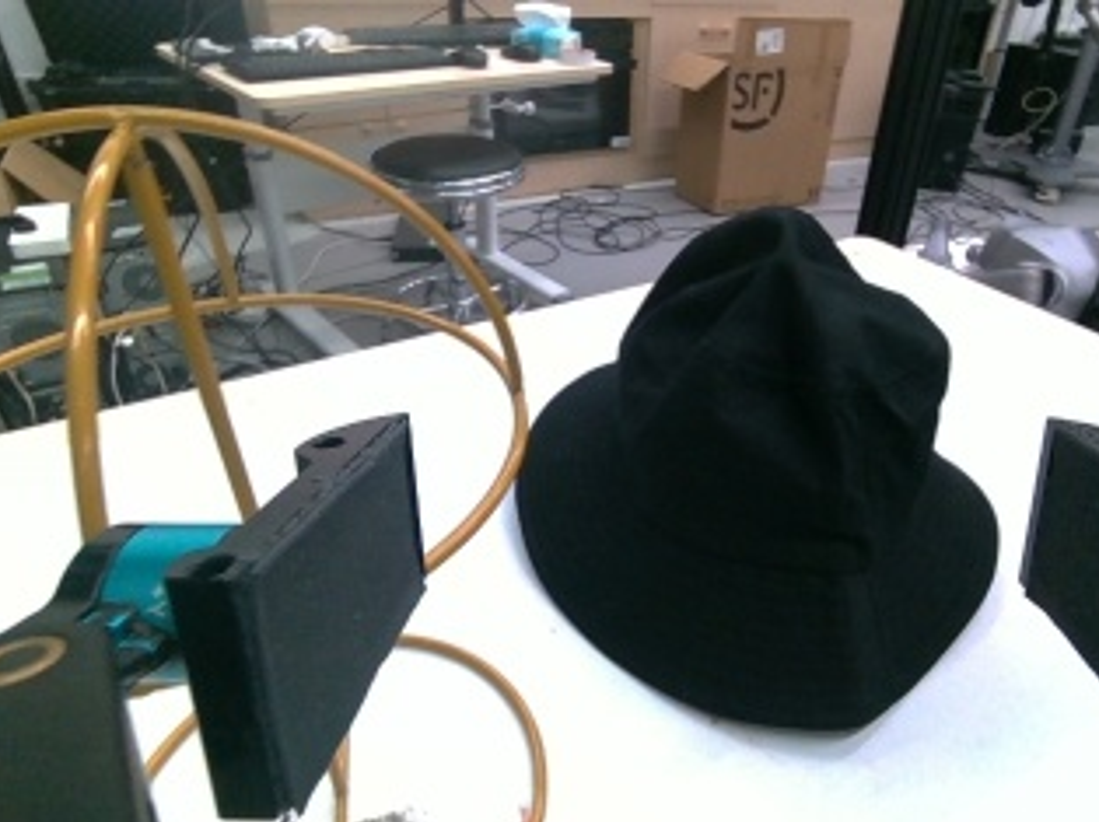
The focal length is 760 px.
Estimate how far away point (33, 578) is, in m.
0.38
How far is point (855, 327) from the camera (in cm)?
32.6
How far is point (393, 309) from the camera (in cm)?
25.7
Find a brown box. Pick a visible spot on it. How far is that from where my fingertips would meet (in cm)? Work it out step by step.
Where the fingertips would meet: pixel (712, 470), depth ≈ 11.4 cm
Brown box: pixel (764, 106), depth ≈ 262.4 cm
Forward = object depth - fingertip depth = 262.4 - 11.4 = 251.0 cm
Right of the fingertips ≈ 39.4 cm
Down from the fingertips ≈ -109.4 cm
Total distance = √(forward² + right² + down²) = √(251.0² + 39.4² + (-109.4)²) = 276.6 cm
